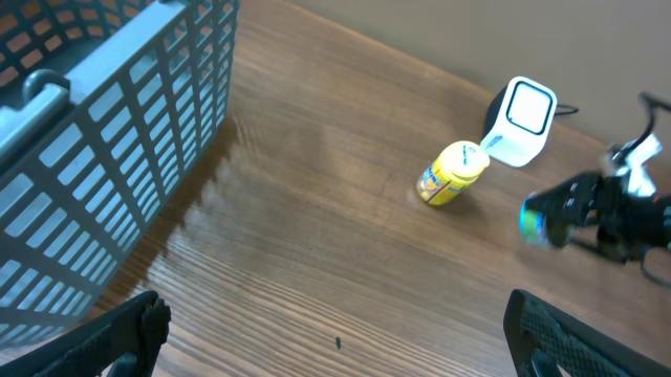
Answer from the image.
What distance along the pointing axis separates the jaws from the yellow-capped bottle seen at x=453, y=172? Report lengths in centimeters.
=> 32.6 cm
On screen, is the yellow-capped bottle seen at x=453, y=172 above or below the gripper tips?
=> above
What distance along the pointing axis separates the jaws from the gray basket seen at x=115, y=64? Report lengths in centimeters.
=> 11.9 cm
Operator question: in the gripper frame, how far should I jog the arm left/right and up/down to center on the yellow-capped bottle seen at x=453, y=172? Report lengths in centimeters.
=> 14.9 cm right, 9.8 cm down
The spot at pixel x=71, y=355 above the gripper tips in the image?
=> no
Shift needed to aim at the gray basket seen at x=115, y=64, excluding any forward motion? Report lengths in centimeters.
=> 11.6 cm left, 5.3 cm up
